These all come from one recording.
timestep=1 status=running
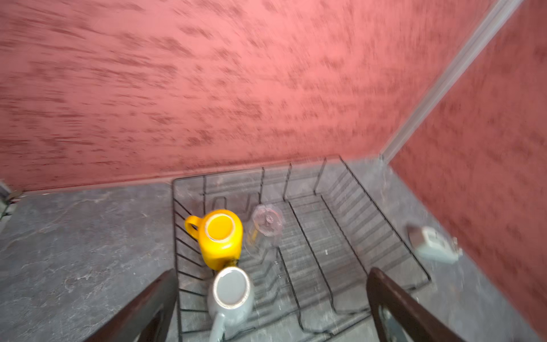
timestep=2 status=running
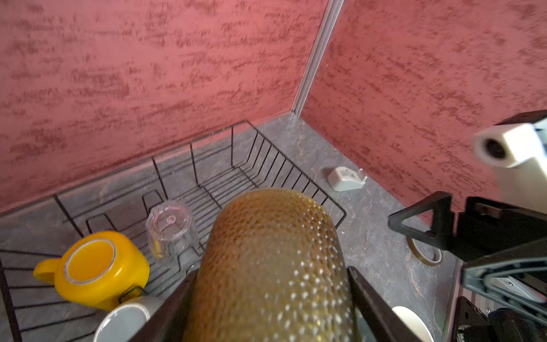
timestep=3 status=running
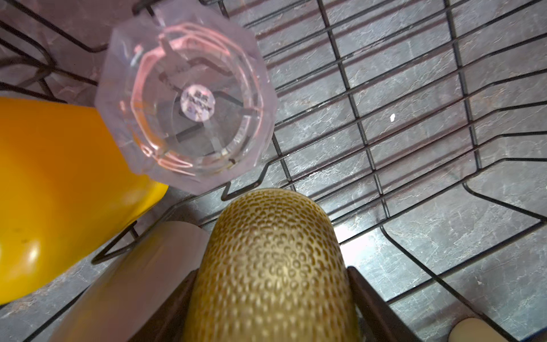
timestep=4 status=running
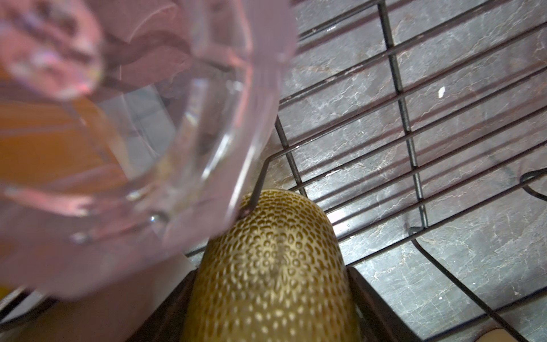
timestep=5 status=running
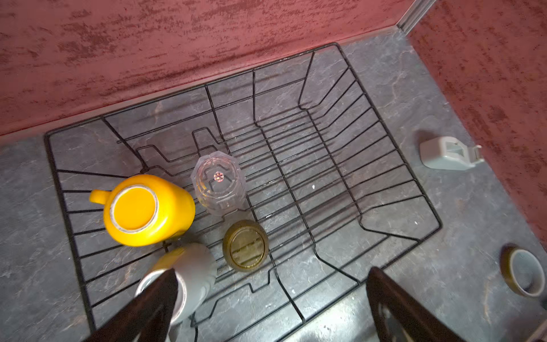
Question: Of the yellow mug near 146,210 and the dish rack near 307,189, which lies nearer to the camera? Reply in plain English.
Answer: When the yellow mug near 146,210 and the dish rack near 307,189 are compared by distance to the camera, the closer is the yellow mug.

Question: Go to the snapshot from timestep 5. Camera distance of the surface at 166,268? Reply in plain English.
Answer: The estimated depth of the surface at 166,268 from the camera is 0.207 meters.

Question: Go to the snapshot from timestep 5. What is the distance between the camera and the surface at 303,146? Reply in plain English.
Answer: The camera is separated from the surface at 303,146 by 0.411 meters.

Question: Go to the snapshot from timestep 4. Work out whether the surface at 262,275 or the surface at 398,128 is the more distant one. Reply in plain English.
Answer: Of the surface at 262,275 and the surface at 398,128, the one with the larger depth is the surface at 398,128.

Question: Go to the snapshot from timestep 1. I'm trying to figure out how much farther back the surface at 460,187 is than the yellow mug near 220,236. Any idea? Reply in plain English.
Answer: How much farther the surface at 460,187 is than the yellow mug near 220,236 from the camera: 0.305 meters.

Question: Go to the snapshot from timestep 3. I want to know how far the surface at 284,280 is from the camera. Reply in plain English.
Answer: The surface at 284,280 has a depth from the camera of 0.065 meters.

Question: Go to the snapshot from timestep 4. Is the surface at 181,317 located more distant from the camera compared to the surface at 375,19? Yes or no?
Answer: No

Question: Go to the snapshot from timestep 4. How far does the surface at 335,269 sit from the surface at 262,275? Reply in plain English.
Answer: The vector from the surface at 262,275 to the surface at 335,269 has a length of 0.029 meters.

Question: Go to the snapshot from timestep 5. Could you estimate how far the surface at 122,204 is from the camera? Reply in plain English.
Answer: Measured from the camera, the surface at 122,204 is 0.218 meters away.

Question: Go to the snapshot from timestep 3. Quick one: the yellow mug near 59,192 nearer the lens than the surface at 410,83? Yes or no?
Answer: Yes

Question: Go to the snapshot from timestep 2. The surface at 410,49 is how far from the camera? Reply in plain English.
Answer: Measured from the camera, the surface at 410,49 is 0.538 meters away.

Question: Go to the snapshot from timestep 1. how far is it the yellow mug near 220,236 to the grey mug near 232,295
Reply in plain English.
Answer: Measured point to point, the yellow mug near 220,236 and the grey mug near 232,295 are 0.088 meters apart.

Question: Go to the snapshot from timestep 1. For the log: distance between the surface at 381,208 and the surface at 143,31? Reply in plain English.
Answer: The estimated distance from the surface at 143,31 to the surface at 381,208 is 0.736 meters.

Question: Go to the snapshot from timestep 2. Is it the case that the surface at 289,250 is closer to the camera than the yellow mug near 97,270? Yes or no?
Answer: Yes

